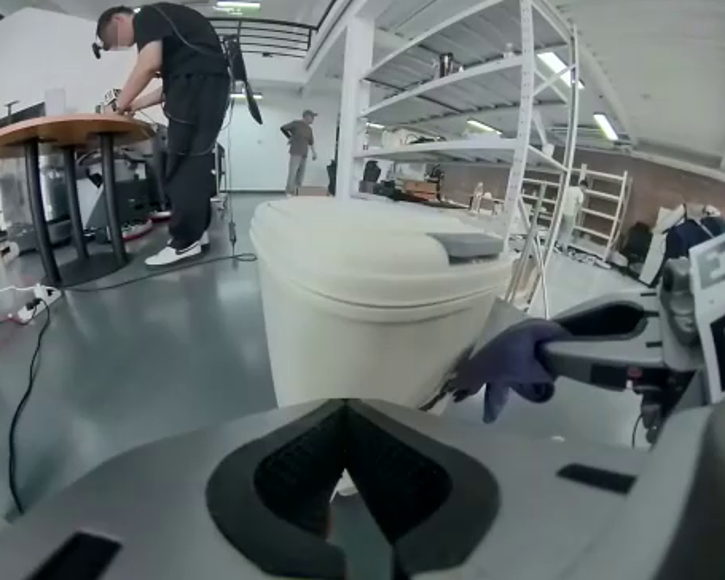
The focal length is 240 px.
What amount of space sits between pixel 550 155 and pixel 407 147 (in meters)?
0.96

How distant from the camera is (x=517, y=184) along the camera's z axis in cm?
96.0

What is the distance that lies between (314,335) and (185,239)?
127.2 cm

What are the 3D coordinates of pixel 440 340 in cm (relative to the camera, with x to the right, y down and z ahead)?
(5.5, 3.6, 16.7)

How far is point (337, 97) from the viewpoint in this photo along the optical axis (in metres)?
4.62

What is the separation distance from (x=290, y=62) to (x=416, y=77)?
3.12 metres

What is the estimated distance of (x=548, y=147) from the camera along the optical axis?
1122 mm

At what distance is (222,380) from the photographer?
50.3cm

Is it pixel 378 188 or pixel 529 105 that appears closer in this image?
pixel 529 105

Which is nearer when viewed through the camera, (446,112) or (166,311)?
(166,311)

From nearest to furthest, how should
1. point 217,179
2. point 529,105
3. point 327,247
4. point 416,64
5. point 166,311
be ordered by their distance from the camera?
point 327,247 → point 166,311 → point 529,105 → point 416,64 → point 217,179

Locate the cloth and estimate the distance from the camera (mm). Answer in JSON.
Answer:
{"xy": [513, 359], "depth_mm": 181}

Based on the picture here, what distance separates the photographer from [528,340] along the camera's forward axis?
183 millimetres

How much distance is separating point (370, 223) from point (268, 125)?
5858mm

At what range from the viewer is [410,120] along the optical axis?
7.176 ft

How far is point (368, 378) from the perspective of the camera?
0.524 feet

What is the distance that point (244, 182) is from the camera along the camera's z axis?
4726 mm

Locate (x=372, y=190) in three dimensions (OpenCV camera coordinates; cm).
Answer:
(10.5, -98.7, 227.9)

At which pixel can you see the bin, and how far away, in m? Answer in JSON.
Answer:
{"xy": [372, 292], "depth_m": 0.126}
